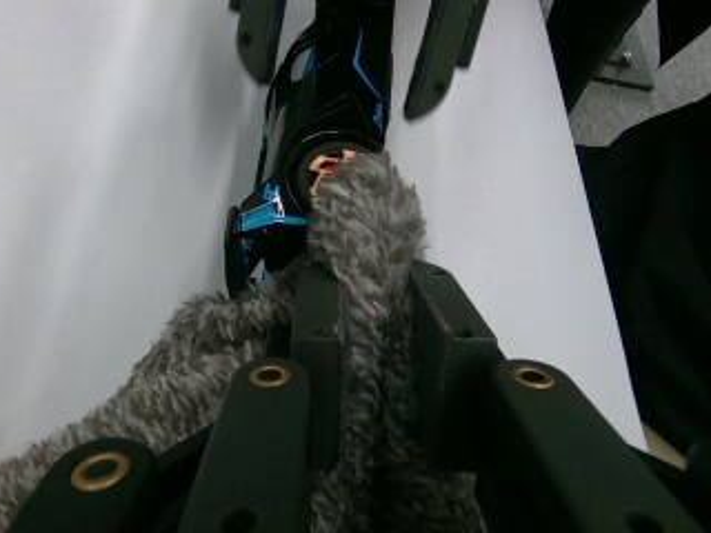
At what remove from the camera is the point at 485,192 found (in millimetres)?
204

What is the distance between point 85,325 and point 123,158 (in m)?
0.064

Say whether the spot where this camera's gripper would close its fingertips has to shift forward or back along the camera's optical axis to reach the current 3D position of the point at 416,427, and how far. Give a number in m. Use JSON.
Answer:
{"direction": "back", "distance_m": 0.024}

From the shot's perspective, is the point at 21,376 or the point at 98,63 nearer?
the point at 21,376

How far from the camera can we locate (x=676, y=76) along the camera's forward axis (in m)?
1.334

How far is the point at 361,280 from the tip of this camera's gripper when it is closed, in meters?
0.024

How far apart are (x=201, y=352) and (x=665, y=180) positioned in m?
0.333

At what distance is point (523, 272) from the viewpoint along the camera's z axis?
19.2cm

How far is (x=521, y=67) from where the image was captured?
239 millimetres

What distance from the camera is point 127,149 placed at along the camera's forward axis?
176 mm

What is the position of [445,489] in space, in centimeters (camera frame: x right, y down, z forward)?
(1.6, 4.1, 8.9)

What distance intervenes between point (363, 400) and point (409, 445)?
1.2cm

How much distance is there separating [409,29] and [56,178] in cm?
17.1

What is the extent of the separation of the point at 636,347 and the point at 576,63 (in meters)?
0.287

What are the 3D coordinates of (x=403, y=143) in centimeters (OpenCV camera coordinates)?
(2.0, -5.2, 20.5)

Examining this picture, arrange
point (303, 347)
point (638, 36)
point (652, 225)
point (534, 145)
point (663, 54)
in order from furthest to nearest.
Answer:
point (638, 36) > point (663, 54) > point (652, 225) > point (534, 145) > point (303, 347)

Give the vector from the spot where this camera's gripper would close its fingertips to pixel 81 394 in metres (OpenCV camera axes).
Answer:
(-0.086, 0.031, 0.026)

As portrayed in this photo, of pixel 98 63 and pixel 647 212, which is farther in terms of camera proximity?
pixel 647 212

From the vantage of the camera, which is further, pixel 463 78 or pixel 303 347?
pixel 463 78

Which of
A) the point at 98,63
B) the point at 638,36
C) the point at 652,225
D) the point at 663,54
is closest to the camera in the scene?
the point at 98,63

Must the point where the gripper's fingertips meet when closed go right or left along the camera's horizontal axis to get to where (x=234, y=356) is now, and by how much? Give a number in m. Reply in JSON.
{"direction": "left", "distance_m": 0.030}

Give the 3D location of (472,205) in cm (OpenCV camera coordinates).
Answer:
(4.7, -2.5, 19.9)

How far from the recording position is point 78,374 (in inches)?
5.60

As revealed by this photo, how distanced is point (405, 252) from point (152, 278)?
10.0 centimetres

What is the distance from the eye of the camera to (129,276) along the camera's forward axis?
15.8cm

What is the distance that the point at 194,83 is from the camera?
0.195 metres

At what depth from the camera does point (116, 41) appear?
0.195 m
